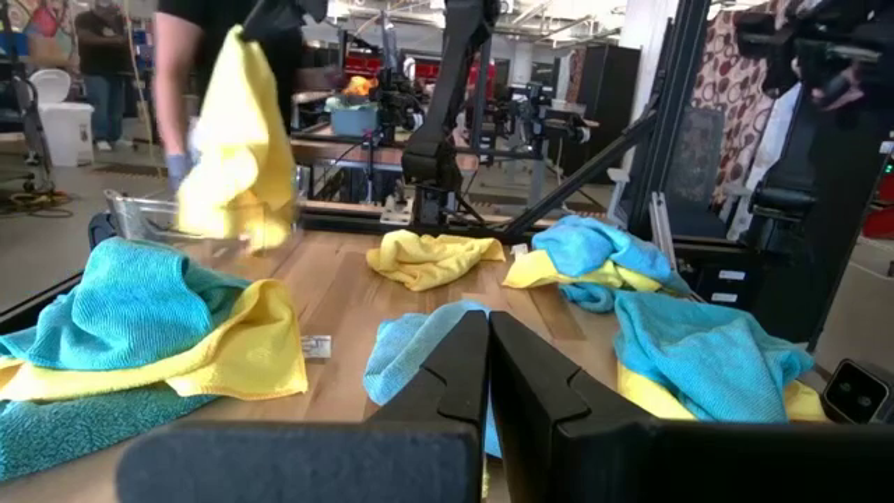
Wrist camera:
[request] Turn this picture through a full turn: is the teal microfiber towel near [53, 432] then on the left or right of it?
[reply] left
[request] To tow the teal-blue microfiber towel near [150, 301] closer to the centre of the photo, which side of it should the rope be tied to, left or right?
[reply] right
